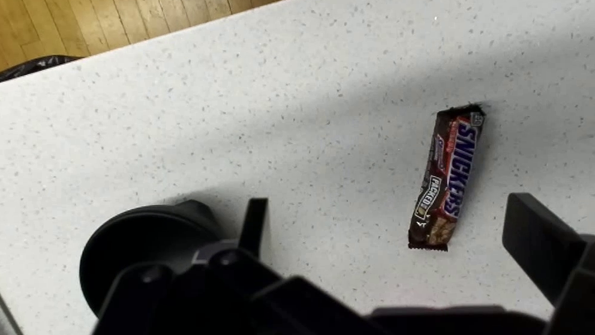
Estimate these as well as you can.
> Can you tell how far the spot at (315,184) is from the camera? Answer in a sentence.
Relative to the camera, the spot at (315,184) sits at a depth of 14.4 inches.
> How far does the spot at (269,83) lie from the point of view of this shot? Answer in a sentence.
In camera coordinates, the spot at (269,83) has a depth of 13.4 inches.
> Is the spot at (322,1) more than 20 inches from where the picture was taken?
No
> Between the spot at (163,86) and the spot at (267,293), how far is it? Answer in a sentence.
Taking depth into account, the spot at (267,293) and the spot at (163,86) are 11.2 inches apart.
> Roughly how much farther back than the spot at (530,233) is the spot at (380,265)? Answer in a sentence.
Along the optical axis, the spot at (380,265) is offset behind the spot at (530,233) by 9.8 inches.
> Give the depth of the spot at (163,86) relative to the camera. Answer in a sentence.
The distance between the lens and the spot at (163,86) is 13.6 inches.
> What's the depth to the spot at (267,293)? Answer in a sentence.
The photo places the spot at (267,293) at a depth of 3.7 inches.
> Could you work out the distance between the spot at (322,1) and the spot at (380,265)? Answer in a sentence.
The segment joining the spot at (322,1) and the spot at (380,265) has a length of 8.9 inches.
